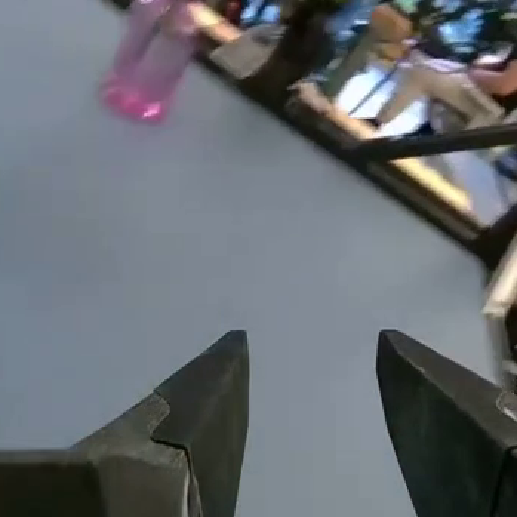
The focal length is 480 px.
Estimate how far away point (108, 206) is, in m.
0.360
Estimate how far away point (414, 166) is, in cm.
69.9
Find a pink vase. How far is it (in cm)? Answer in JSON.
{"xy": [154, 52], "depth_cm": 42.1}
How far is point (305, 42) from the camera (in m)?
0.552
